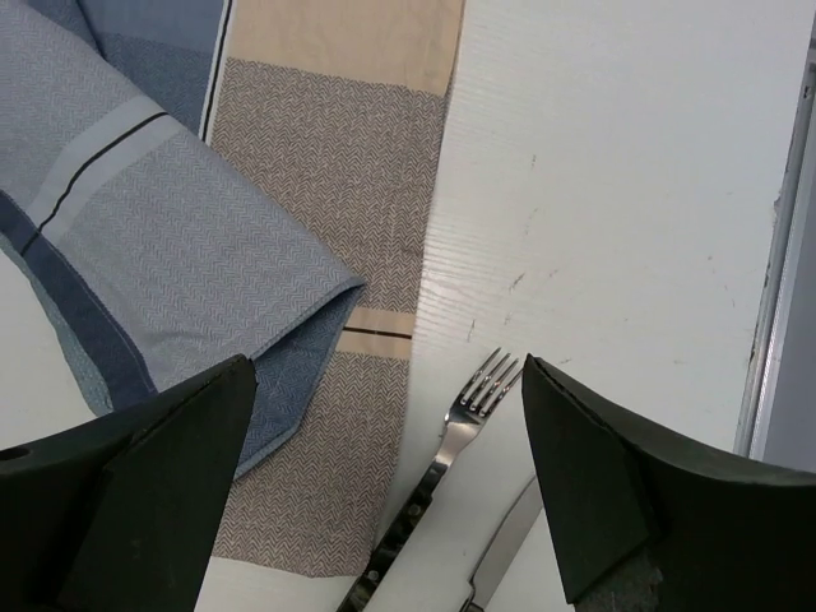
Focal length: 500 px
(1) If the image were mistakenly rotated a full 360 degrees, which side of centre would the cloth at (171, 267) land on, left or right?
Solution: left
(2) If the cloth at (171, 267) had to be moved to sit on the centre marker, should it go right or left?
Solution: right
